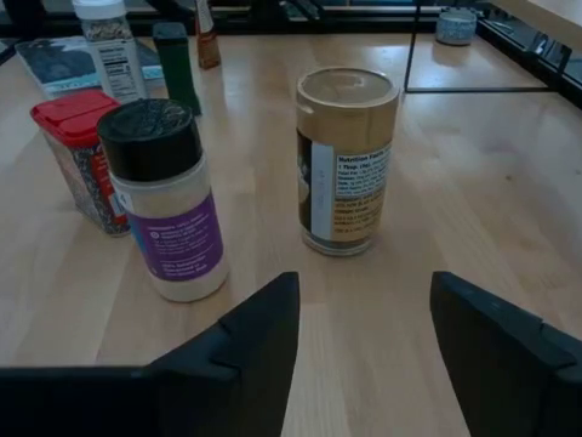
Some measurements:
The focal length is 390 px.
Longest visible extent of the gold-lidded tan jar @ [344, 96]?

close to 12.1 cm

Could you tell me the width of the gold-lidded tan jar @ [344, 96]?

About 5.5 cm across.

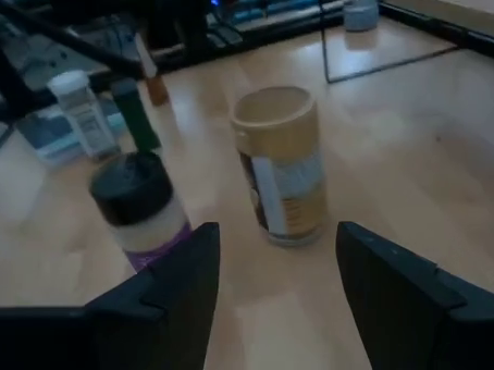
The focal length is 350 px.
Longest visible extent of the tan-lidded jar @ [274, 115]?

close to 12.1 cm

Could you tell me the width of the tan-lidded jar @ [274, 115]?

About 5.4 cm across.

